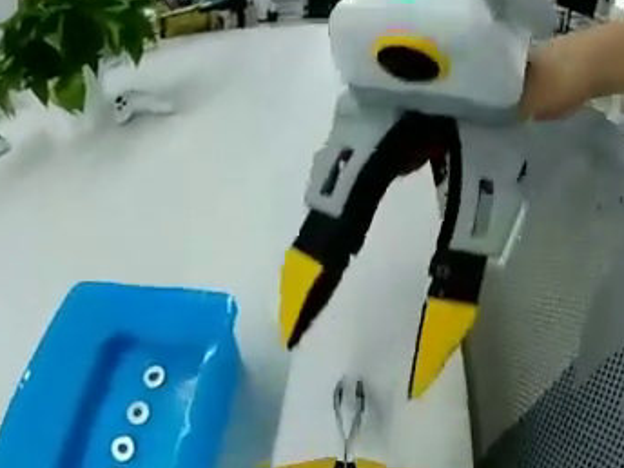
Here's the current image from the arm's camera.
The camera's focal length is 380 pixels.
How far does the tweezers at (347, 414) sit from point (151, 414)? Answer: 12.0 cm
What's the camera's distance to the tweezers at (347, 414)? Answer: 20.1 cm
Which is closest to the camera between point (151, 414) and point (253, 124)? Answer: point (151, 414)
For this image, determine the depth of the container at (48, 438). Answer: 16.3 cm
